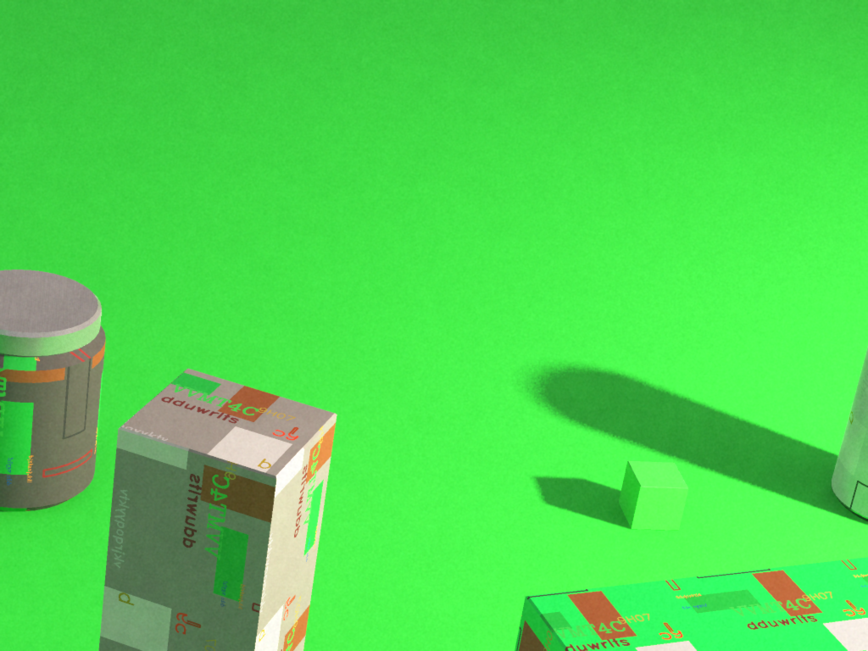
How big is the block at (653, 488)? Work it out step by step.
Physical size ≈ 4.0 cm
Endpoints: (652, 529), (654, 462)
Size in pixels = √((654 − 652)² + (529 − 462)²) = 67 px
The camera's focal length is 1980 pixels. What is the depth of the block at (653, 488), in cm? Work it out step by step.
Depth = focal length × physical size / size in pixels = 1980 × 4.0 / 67 = 118.2 cm
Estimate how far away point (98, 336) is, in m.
1.090
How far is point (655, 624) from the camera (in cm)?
71.6
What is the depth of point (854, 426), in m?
1.218
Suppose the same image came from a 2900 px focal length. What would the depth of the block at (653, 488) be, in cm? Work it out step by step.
Depth = focal length × physical size / size in pixels = 2900 × 4.0 / 67 = 173.1 cm
